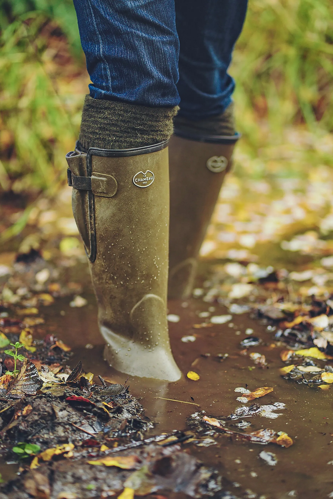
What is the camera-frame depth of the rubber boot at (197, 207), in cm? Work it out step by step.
Edges: (201, 142), (179, 299)
Actual size across the view ≈ 31.5 cm
Size in the image = √((201 − 179)² + (299 − 142)²) = 159 px
Focal length ≈ 1350 px
Depth = focal length × actual size ÷ size in the image = 1350 × 31.5 ÷ 159 = 267.5 cm
